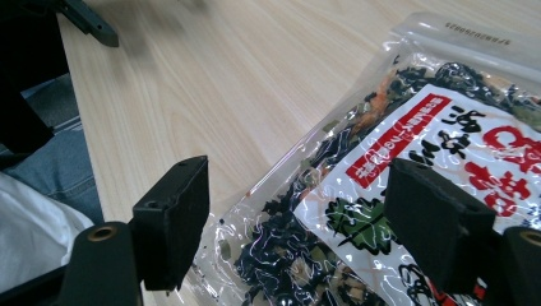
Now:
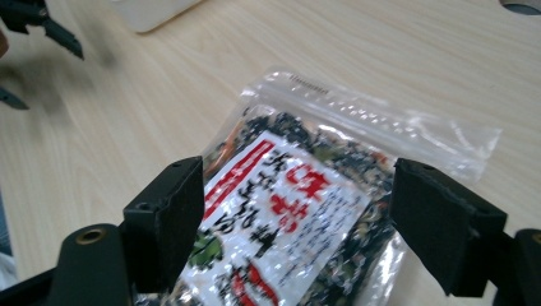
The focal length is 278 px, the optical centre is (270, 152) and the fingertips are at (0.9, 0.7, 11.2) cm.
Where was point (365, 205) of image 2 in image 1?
out of view
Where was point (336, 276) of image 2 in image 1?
out of view
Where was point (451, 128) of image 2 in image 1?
out of view
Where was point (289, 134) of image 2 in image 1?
[467, 89]
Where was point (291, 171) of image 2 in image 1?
[490, 133]
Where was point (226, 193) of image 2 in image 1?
[394, 153]
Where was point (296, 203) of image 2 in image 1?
[507, 177]
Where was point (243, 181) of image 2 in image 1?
[415, 141]
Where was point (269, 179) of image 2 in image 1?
[457, 141]
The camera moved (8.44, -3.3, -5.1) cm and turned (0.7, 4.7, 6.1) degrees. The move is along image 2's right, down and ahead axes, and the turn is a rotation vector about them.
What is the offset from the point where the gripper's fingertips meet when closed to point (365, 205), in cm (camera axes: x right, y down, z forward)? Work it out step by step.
In image 1: out of view, so can't triangulate
Depth ≈ 18.6 cm
Right of the camera = (x - centre x) · depth / focal length = (365 - 270) · 18.6 / 278 = 6.4 cm
Down from the camera = (y - centre y) · depth / focal length = (205 - 152) · 18.6 / 278 = 3.5 cm
Offset = (right, down, depth) - fingertips = (6.4, 3.5, 18.6) - (0.9, 0.7, 11.2) = (5.5, 2.8, 7.4) cm
Would the fingertips close on that exact spot? no
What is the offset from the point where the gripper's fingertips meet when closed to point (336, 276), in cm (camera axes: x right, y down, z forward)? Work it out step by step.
In image 1: out of view, so can't triangulate
Depth ≈ 16.5 cm
Right of the camera = (x - centre x) · depth / focal length = (336 - 270) · 16.5 / 278 = 3.9 cm
Down from the camera = (y - centre y) · depth / focal length = (276 - 152) · 16.5 / 278 = 7.4 cm
Offset = (right, down, depth) - fingertips = (3.9, 7.4, 16.5) - (0.9, 0.7, 11.2) = (3.0, 6.7, 5.3) cm
Would the fingertips close on that exact spot? no
